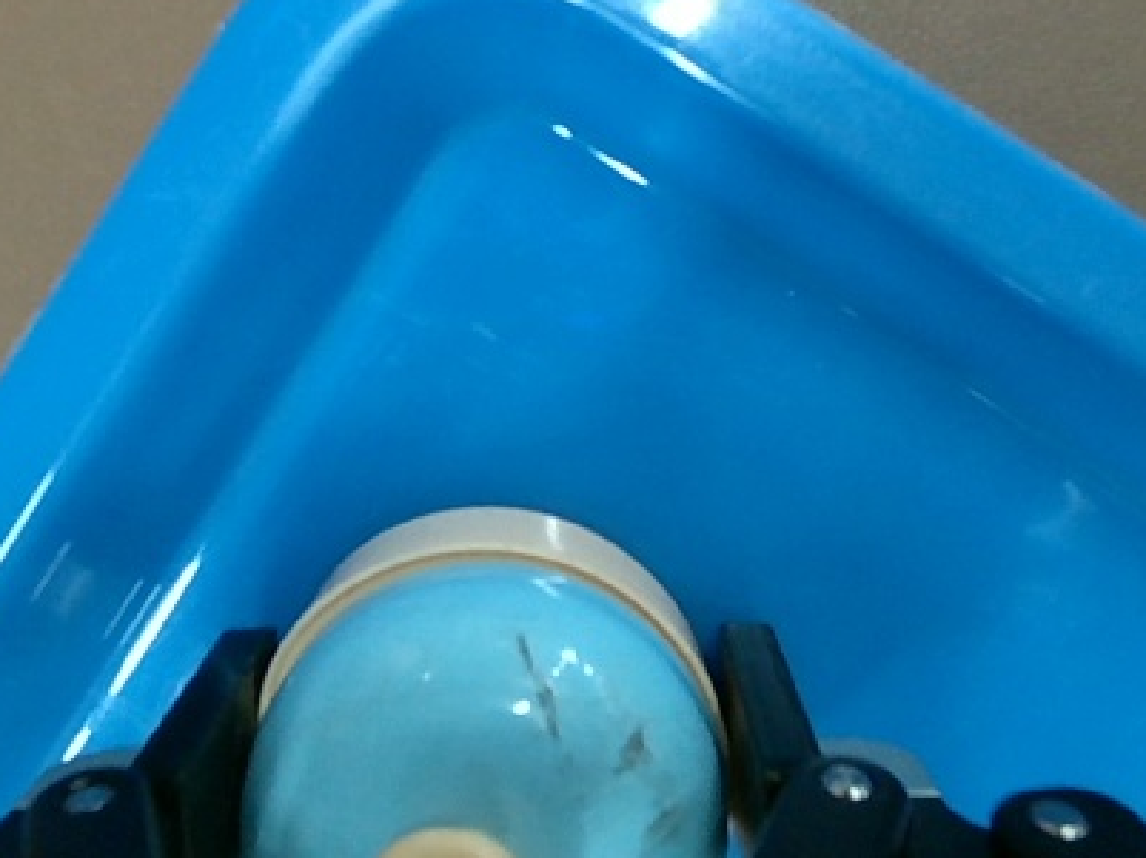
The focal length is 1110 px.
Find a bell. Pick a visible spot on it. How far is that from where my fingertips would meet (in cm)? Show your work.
Where the fingertips would meet: at (495, 671), depth ≈ 16.4 cm
Bell: at (483, 745), depth ≈ 11.7 cm
Forward = object depth − fingertip depth = 11.7 − 16.4 = -4.7 cm
Right of the fingertips ≈ 0.2 cm
Down from the fingertips ≈ -0.9 cm
Total distance = √(forward² + right² + down²) = √((-4.7)² + 0.2² + (-0.9)²) = 4.8 cm
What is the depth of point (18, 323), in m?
0.165
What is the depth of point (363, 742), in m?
0.119
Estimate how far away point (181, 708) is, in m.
0.132
